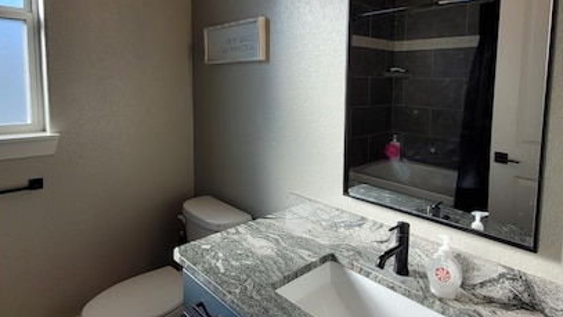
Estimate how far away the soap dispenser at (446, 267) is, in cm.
90.0
